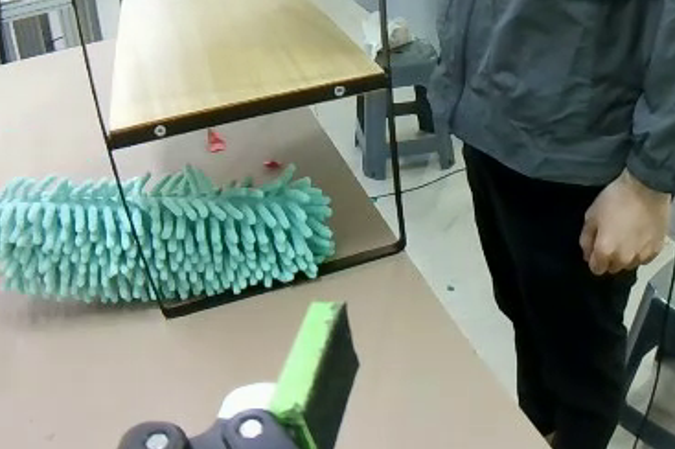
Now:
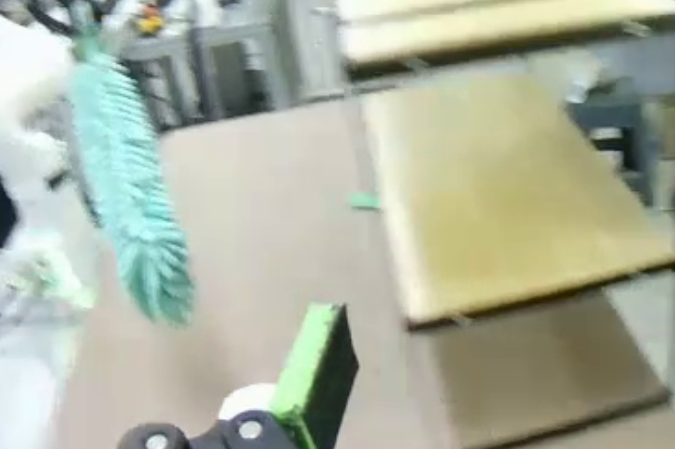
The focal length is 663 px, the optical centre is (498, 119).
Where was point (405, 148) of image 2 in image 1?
[156, 26]
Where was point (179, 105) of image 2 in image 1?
out of view
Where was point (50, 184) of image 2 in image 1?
out of view
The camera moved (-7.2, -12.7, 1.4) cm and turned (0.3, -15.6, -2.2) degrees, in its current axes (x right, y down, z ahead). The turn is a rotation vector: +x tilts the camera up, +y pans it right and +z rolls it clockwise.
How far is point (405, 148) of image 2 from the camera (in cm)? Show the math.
In image 1: (156, 26)
Lens distortion: too large to triangulate
Depth ≈ 65.1 cm
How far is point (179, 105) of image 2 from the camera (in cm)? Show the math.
In image 1: out of view, so can't triangulate
Depth ≈ 264.6 cm
